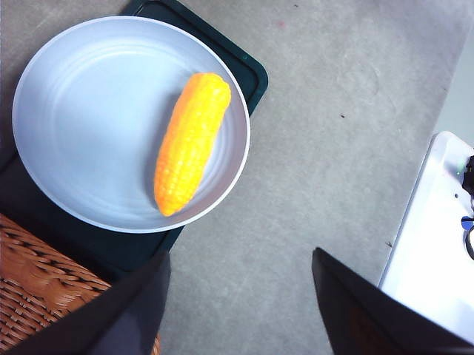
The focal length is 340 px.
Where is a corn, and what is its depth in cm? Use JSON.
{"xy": [191, 140], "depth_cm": 29.6}
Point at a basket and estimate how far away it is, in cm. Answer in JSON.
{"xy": [36, 288], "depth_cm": 25.7}
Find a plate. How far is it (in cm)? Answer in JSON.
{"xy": [89, 111], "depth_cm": 31.8}
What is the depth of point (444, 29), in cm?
50.5
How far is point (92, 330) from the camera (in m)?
0.073
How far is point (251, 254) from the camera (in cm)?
34.4
